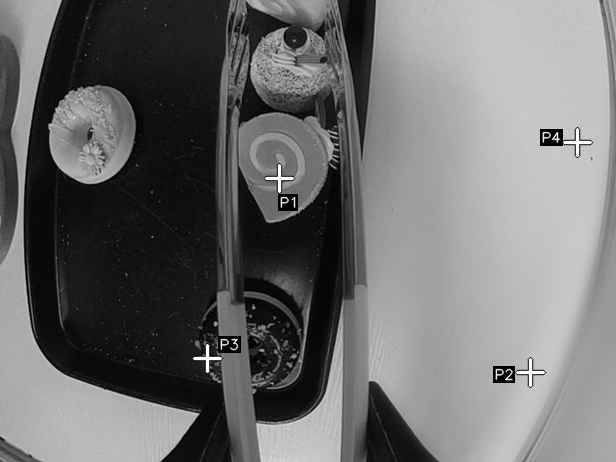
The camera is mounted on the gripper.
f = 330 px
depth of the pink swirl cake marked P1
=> 178 millimeters.
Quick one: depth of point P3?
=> 195 millimeters.
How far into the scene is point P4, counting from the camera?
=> 206 millimeters.
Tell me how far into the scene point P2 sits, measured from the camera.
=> 231 millimeters.
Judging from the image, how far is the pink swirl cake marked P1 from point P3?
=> 121 millimeters.
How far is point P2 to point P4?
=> 207 millimeters.
